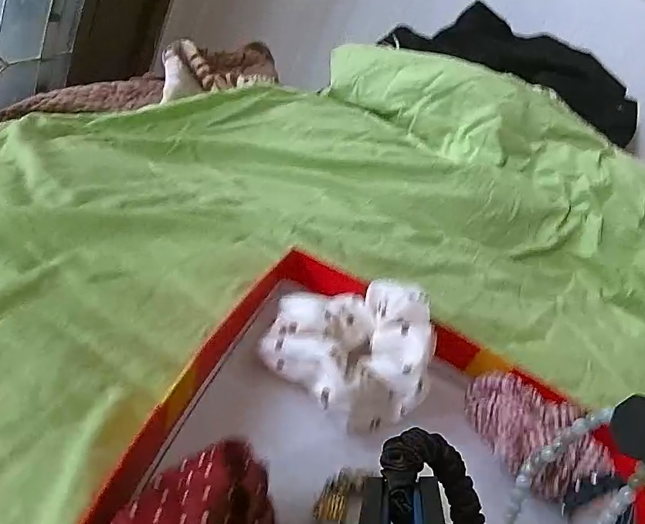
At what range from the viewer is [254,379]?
21.4 cm

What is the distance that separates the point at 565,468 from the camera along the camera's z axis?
0.206 m

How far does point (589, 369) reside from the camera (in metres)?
0.366

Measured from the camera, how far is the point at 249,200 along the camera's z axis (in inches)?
15.11

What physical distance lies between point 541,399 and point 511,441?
0.155ft

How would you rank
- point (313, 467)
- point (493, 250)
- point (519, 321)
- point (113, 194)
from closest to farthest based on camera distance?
point (313, 467)
point (113, 194)
point (519, 321)
point (493, 250)

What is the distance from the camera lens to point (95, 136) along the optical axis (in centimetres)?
36.6

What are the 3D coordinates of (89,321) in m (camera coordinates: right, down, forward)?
(-0.113, 0.023, 0.209)

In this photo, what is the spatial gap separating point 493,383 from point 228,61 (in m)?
0.597

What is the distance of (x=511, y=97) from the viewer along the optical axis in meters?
0.575

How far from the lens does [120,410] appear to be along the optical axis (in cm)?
17.5

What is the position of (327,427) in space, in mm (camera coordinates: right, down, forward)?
(1, 75, 206)

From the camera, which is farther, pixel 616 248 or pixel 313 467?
pixel 616 248

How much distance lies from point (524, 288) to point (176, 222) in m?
0.335

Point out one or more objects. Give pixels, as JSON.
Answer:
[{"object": "pale bead bracelet", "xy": [561, 494]}]

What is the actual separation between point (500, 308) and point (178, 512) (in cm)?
34.0

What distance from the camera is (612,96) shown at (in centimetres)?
65.4

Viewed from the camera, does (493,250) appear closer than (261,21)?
Yes
